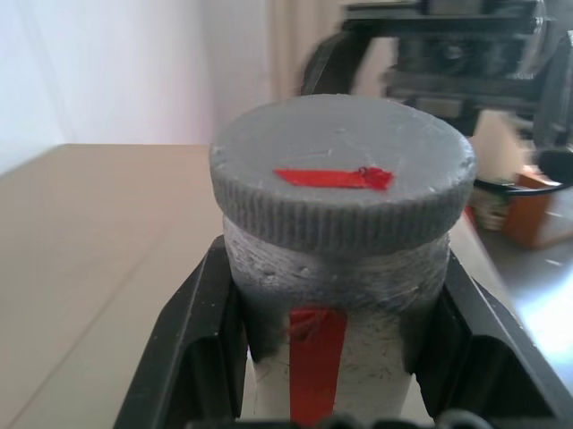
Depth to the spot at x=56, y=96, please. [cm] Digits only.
78.3
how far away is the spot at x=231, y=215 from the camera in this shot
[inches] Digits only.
2.3
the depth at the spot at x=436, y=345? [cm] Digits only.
6.8
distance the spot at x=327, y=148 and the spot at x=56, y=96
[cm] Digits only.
92.7
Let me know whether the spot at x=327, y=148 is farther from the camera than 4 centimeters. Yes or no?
yes
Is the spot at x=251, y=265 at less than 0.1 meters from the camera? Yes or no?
yes
